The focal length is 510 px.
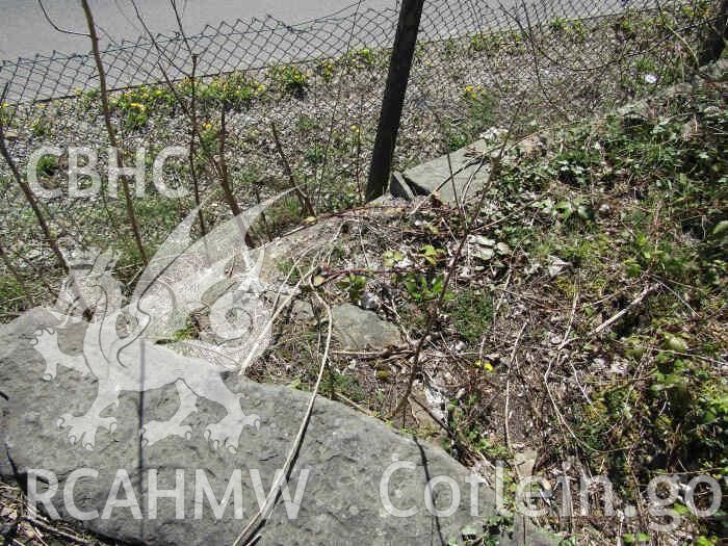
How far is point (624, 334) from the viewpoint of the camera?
8.14 ft

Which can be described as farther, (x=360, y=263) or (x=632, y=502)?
(x=360, y=263)

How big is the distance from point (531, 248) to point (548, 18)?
366 centimetres

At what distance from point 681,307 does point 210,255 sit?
2.62 meters

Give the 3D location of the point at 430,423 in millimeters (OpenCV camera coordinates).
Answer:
(289, 659, 2246)

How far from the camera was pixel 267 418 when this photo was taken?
1.97 m

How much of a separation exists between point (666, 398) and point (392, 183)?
207 centimetres

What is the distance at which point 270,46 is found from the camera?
16.2 feet

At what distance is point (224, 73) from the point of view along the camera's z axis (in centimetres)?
472

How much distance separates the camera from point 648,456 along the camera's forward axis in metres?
2.08

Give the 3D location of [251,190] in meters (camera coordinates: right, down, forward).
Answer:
(-0.89, -0.65, 4.04)

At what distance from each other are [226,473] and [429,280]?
142 cm

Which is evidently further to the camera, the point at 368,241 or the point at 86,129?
the point at 86,129

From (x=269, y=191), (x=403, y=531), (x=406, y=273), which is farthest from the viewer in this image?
(x=269, y=191)

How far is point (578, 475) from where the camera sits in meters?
2.09

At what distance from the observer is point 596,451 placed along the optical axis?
211cm

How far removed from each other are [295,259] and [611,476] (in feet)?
6.11

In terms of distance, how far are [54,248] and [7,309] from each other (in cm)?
75

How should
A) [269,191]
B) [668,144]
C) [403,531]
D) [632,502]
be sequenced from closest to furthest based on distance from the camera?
[403,531] → [632,502] → [668,144] → [269,191]

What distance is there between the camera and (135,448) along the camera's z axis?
188 centimetres

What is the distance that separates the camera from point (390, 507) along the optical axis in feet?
5.74

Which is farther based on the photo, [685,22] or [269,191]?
[685,22]

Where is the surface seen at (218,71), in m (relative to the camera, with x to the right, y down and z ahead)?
(-1.34, -1.87, 4.75)
